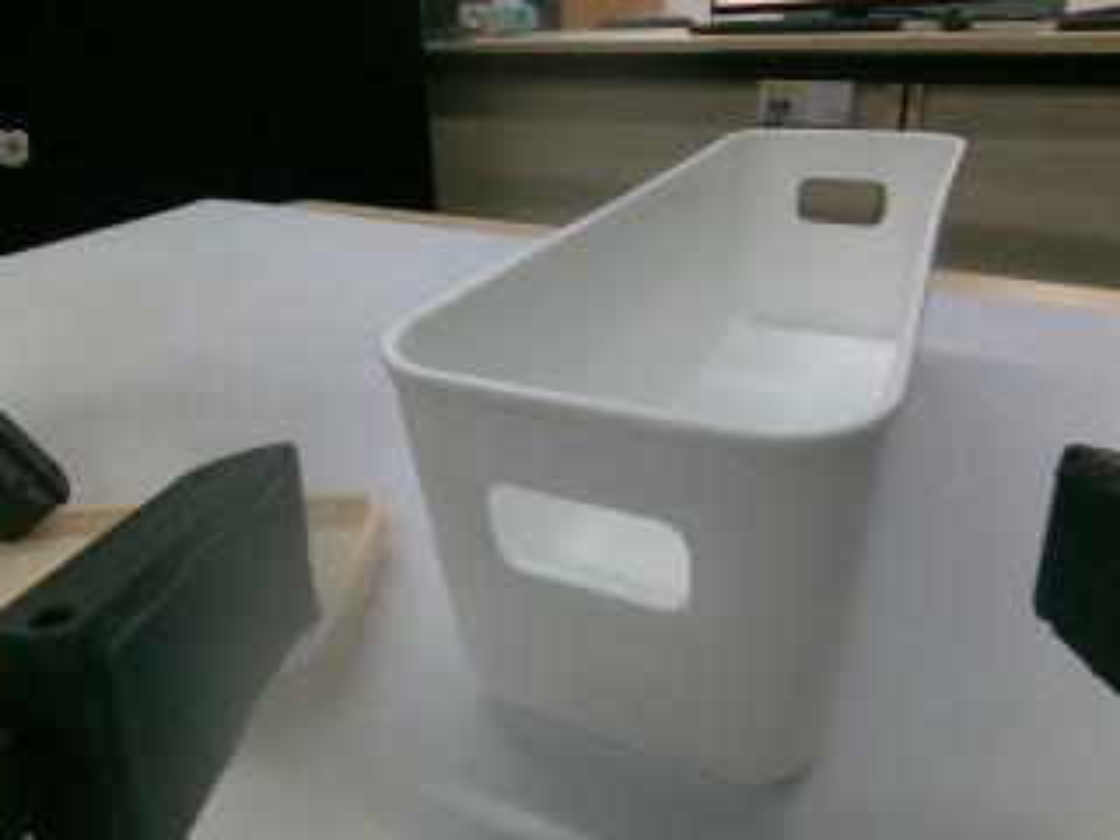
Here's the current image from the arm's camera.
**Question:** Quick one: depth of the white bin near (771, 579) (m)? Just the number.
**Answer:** 0.129

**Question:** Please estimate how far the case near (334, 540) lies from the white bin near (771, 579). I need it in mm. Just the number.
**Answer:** 169

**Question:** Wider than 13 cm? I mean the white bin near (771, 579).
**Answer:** No

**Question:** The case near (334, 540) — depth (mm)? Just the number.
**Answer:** 251

